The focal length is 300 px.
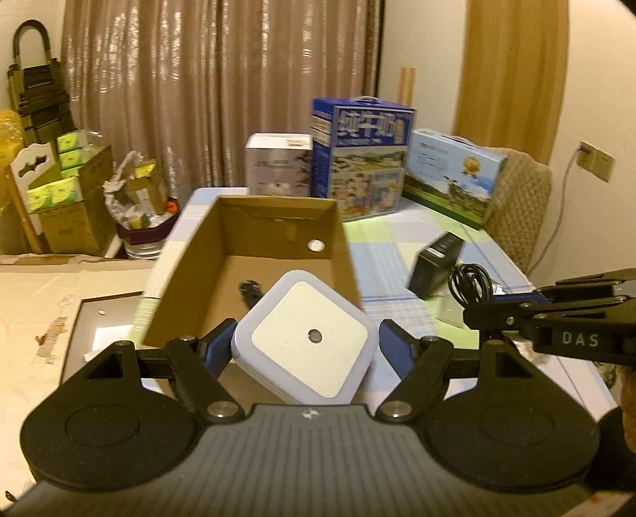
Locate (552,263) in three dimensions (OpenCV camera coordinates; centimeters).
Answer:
(96.0, 4.8, 88.2)

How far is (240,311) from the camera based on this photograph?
45.0 centimetres

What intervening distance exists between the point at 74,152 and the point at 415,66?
1540 millimetres

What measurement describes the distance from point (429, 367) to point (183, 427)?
6.7 centimetres

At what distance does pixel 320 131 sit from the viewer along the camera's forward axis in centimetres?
59.2

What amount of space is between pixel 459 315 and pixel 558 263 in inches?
31.72

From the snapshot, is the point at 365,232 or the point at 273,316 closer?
the point at 273,316

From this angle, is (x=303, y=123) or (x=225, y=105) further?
(x=303, y=123)

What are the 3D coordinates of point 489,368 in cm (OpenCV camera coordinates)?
(5.2, 3.4, 7.0)

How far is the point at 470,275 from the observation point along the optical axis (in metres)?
0.189

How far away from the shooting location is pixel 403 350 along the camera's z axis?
0.111 m

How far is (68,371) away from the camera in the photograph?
464mm

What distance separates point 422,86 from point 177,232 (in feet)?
3.206

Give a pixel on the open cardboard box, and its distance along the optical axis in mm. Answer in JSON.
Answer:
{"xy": [190, 274], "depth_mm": 377}

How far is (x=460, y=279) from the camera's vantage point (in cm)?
19.0

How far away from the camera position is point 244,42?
125.2cm

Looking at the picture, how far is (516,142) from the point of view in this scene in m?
0.811

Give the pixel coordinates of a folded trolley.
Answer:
(35,92)

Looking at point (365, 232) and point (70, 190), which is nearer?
point (365, 232)

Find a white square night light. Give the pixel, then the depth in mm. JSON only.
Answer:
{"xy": [306, 338], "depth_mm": 133}

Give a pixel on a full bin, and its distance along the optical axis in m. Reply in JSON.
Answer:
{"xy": [139, 207], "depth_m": 1.046}
